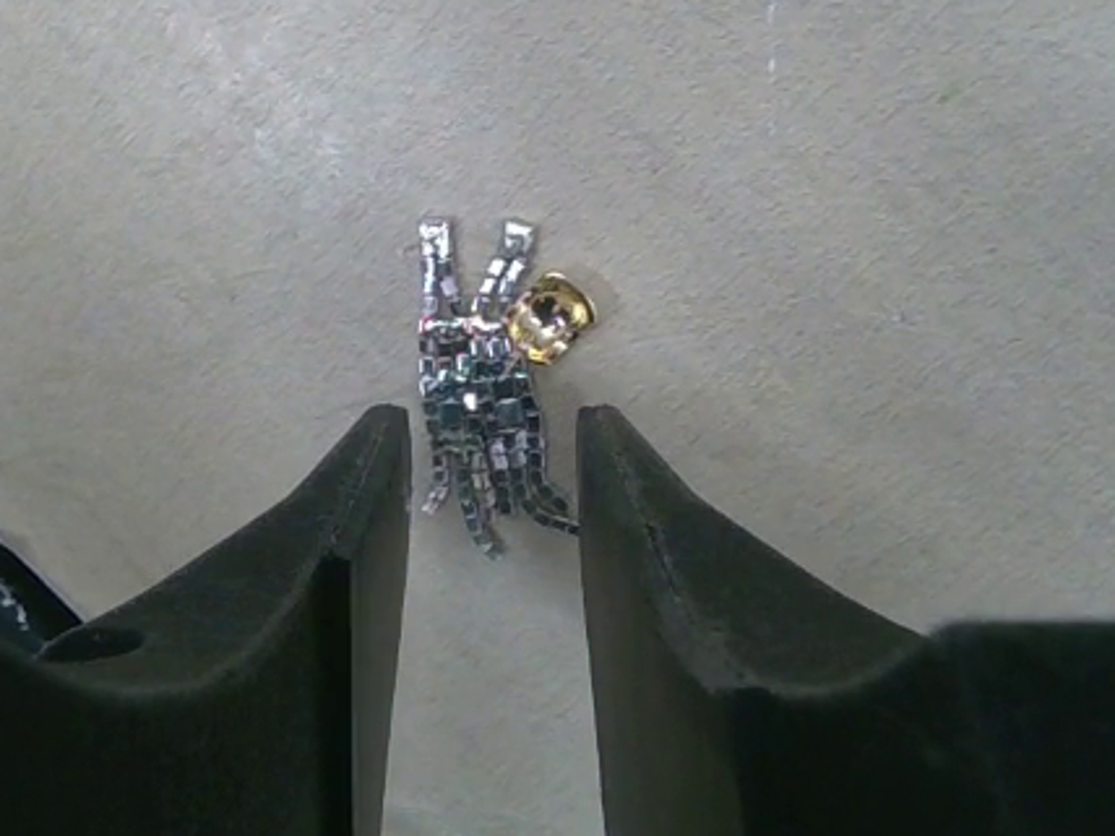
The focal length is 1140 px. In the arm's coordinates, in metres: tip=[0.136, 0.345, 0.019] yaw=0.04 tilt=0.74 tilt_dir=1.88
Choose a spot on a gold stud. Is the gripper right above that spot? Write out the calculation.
Gold stud: at (553, 313)
Spot straight below the gripper: (508, 408)
Offset right in the image ≈ 0.007 m
Offset up in the image ≈ 0.014 m
Image right, in the arm's axes = (cos(yaw), sin(yaw)) = (cos(0.04), sin(0.04)) = (0.999, 0.040)
Image up, in the arm's axes = (-sin(yaw), cos(yaw)) = (-0.040, 0.999)
Move = offset right × image right + offset up × image up = 0.007 × (0.999, 0.040) + 0.014 × (-0.040, 0.999) = (0.006, 0.014) m
New position = tip + move = (0.136, 0.345) + (0.006, 0.014) = (0.142, 0.359) m
Length of the move = √(0.006² + 0.014²) = 0.015 m
Lined up (within 0.02 m)? 0.015 < 0.02, so yes
